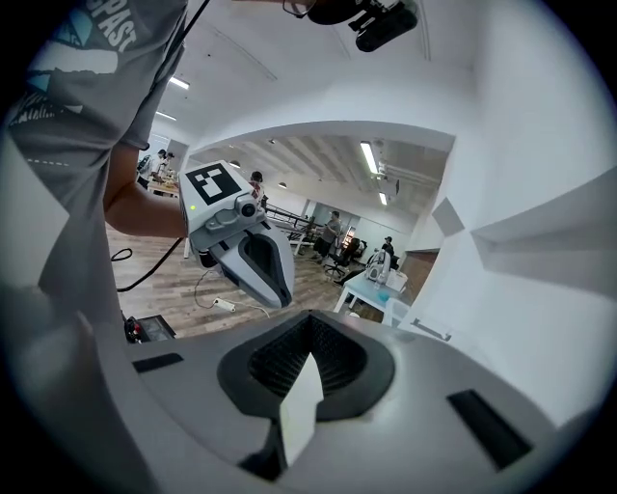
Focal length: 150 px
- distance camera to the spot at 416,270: 2.10 m
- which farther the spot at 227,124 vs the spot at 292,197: the spot at 292,197
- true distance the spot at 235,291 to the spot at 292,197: 4.37 m
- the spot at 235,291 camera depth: 1.64 m
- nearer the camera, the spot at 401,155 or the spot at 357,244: the spot at 401,155
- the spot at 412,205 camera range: 4.07 m
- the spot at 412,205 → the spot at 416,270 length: 2.97 m
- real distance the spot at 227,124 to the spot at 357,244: 4.38 m
